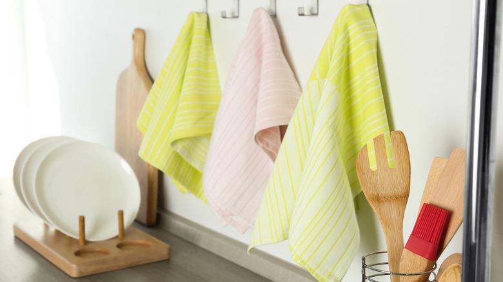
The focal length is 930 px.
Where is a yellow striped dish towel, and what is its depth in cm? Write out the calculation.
Position in the image: (183, 107)
Opposite edges: (178, 187), (196, 12)
Size in the image = √((196 − 178)² + (187 − 12)²) = 176 px
True size ≈ 33.9 cm
Depth = focal length × true size / size in the image = 930 × 33.9 / 176 = 179.1 cm
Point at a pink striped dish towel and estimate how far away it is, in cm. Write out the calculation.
Position in the image: (249, 123)
Opposite edges: (230, 224), (269, 15)
Size in the image = √((269 − 230)² + (224 − 15)²) = 213 px
True size ≈ 37.2 cm
Depth = focal length × true size / size in the image = 930 × 37.2 / 213 = 162.4 cm
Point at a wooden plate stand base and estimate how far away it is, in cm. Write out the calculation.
Position in the image: (91, 252)
Opposite edges: (14, 234), (169, 254)
Size in the image = √((169 − 14)² + (254 − 234)²) = 156 px
True size ≈ 30.0 cm
Depth = focal length × true size / size in the image = 930 × 30.0 / 156 = 178.8 cm
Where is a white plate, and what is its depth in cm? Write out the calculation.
Position in the image: (86, 190)
Opposite edges: (37, 172), (138, 209)
Size in the image = √((138 − 37)² + (209 − 172)²) = 108 px
True size ≈ 21.7 cm
Depth = focal length × true size / size in the image = 930 × 21.7 / 108 = 186.9 cm
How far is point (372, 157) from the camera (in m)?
1.344
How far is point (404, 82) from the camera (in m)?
1.426
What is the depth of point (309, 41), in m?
1.581
